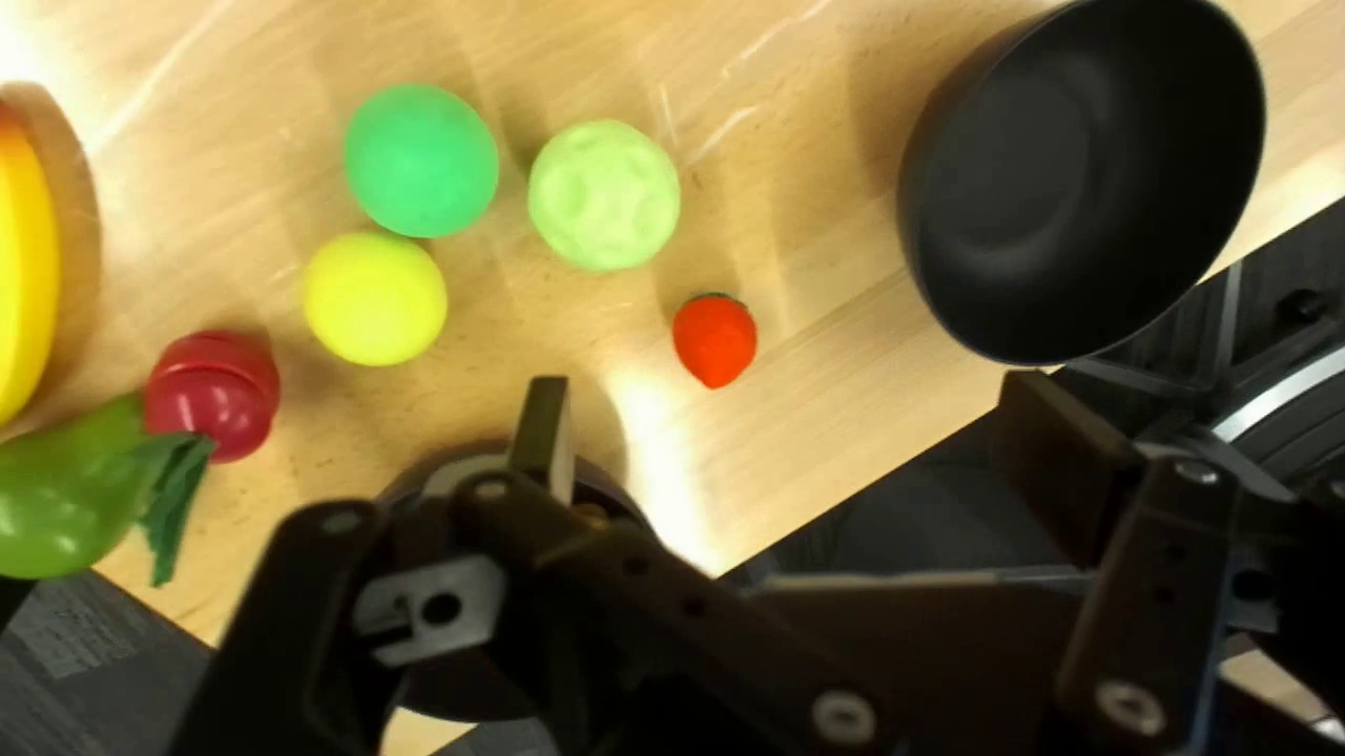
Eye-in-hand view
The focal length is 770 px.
The distance separating the toy strawberry at column 714, row 341 and the empty black bowl at column 1088, row 179 is roughly 21 cm.
The width across the toy strawberry works out to 4 cm.
